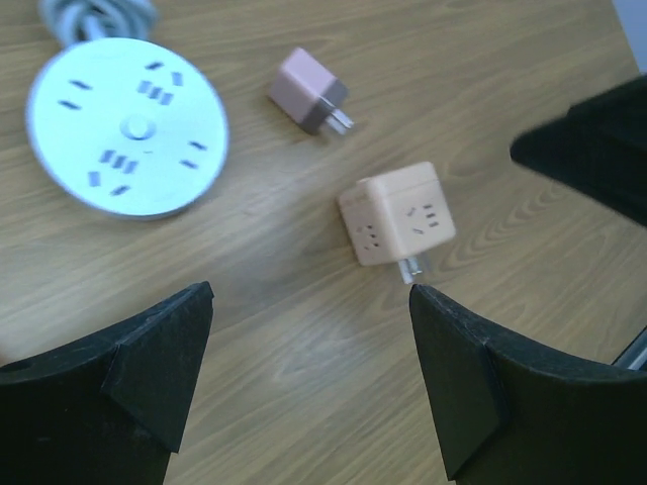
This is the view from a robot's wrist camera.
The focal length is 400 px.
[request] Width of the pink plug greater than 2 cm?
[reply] Yes.
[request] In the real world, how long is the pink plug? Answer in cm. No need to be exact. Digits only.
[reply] 6
